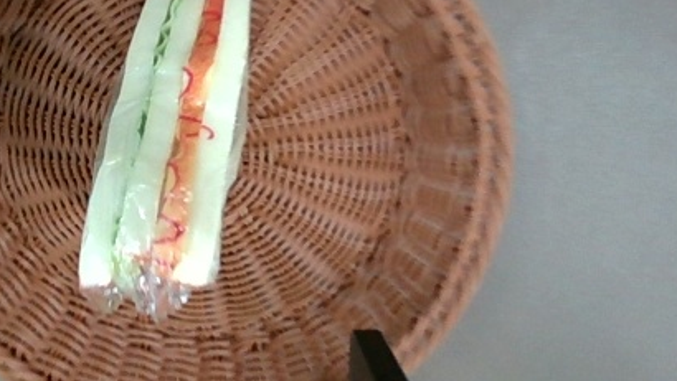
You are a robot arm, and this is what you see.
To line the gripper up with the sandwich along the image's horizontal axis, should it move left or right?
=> Left
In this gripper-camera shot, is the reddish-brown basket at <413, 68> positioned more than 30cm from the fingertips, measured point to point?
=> No
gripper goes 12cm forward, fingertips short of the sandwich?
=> No
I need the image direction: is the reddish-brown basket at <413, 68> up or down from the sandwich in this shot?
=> Up
